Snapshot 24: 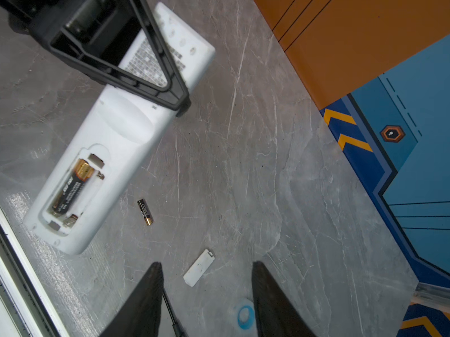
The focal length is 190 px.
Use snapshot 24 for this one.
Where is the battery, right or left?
left
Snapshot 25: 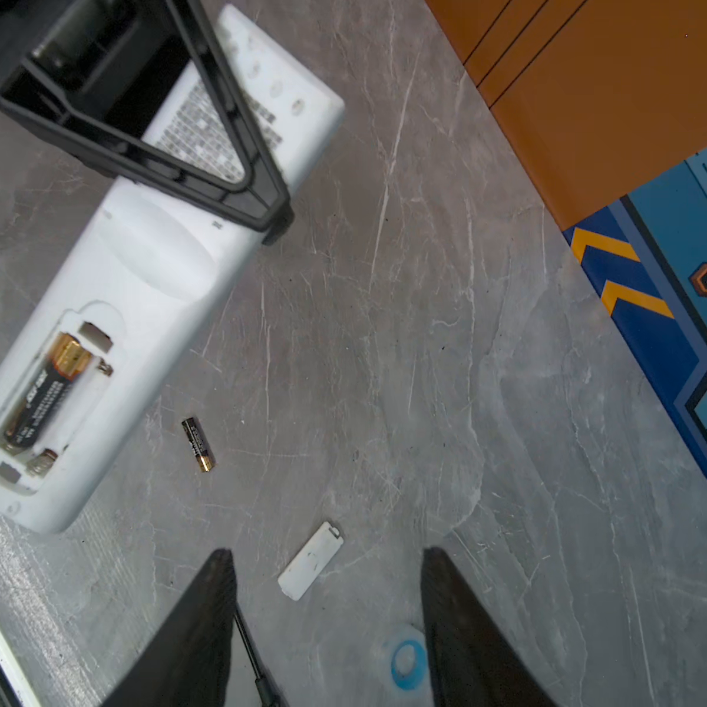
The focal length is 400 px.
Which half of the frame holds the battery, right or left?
left
